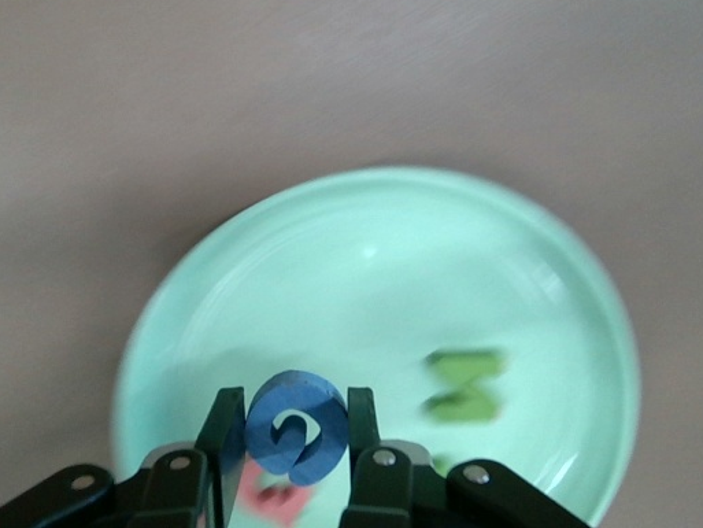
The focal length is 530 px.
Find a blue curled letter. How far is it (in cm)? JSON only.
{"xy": [300, 403], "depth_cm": 14.8}
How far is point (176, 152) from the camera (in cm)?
20.3
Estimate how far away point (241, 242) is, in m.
0.197
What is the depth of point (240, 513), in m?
0.222
